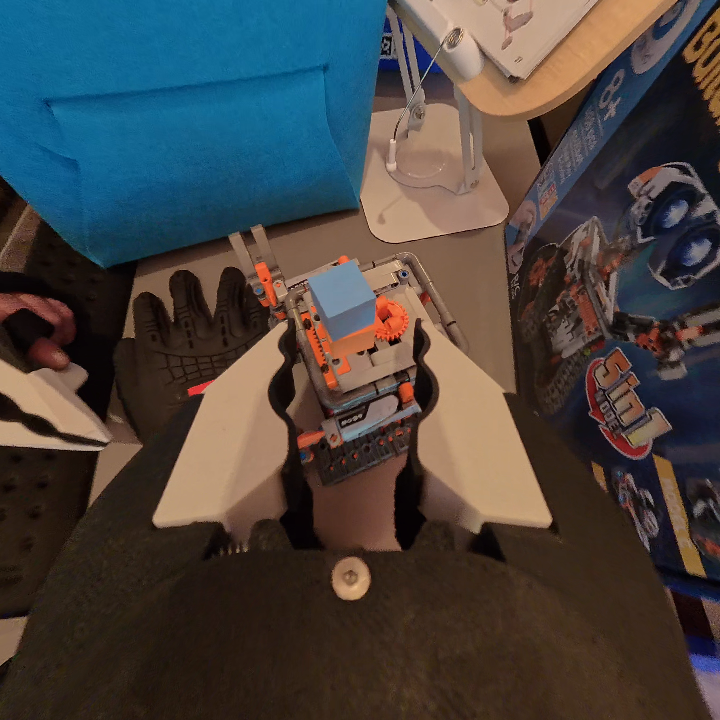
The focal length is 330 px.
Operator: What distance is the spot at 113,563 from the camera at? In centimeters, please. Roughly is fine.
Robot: 5 centimeters
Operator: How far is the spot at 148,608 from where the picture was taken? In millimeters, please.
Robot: 46 millimeters
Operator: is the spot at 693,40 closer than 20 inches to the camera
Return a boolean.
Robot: true
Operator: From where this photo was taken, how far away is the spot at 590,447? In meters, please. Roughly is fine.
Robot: 0.20 meters
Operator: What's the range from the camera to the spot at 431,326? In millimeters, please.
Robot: 125 millimeters
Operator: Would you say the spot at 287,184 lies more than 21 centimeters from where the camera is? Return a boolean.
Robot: true
